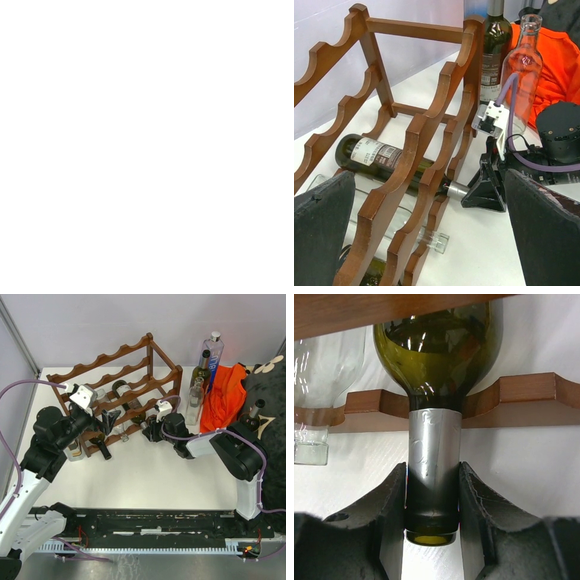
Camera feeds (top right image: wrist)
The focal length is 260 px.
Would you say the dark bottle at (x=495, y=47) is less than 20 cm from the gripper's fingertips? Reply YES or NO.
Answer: NO
